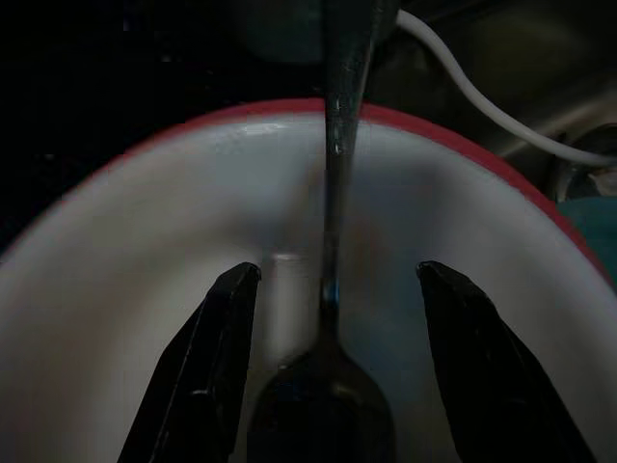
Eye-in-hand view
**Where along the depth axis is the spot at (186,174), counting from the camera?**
11.3 centimeters

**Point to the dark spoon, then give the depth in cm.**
(328,290), 12.4 centimeters

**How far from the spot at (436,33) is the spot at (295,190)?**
23.5 centimeters

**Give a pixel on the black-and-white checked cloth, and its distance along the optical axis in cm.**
not in the image

